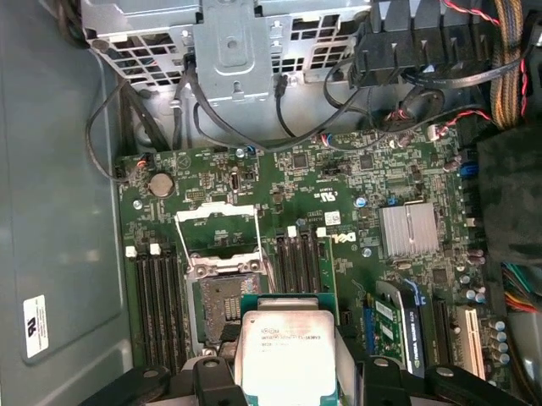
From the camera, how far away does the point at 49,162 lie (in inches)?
8.29

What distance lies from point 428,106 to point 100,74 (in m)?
0.293

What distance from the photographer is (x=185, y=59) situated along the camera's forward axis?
0.810 feet

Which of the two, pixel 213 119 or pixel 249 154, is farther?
pixel 249 154

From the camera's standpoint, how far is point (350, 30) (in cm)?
24.9

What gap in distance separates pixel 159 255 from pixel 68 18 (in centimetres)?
18.5

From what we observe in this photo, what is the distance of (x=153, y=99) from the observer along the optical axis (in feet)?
1.046

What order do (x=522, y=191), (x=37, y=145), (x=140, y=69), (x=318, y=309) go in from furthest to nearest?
(x=140, y=69) > (x=522, y=191) > (x=37, y=145) > (x=318, y=309)

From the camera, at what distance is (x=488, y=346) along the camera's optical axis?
0.937ft

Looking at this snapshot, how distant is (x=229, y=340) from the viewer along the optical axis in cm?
14.2

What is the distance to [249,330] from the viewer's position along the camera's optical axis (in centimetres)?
15.5

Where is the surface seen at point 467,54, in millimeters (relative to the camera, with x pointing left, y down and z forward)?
(-134, -104, 226)

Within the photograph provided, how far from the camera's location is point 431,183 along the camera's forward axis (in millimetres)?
295

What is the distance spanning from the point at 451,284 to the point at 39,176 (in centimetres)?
32.2

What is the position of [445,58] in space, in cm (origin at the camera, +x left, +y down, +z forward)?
(-12.0, -10.1, 22.6)

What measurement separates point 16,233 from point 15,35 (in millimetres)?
117

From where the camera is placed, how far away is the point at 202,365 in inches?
4.26

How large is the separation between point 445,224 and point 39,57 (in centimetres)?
33.3

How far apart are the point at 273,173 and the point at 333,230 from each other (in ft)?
0.235

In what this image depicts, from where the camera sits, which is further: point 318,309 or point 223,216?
point 223,216

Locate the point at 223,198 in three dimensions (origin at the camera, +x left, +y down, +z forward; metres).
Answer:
(0.040, -0.007, 0.296)

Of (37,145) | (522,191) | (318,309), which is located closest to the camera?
(318,309)

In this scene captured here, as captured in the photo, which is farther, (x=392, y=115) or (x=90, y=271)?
(x=392, y=115)
